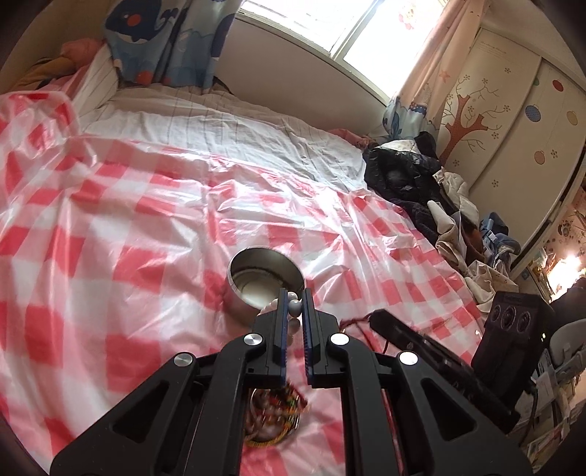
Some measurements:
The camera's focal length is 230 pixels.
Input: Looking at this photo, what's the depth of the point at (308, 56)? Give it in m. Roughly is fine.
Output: 0.85 m.
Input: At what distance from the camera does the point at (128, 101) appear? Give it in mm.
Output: 463 mm.
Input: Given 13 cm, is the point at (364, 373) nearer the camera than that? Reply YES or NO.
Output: YES.
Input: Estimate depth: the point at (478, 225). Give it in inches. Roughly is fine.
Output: 30 in.
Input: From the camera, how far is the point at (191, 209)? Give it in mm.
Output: 321 mm.
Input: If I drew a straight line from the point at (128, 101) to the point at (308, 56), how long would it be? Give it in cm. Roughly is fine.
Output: 85 cm.
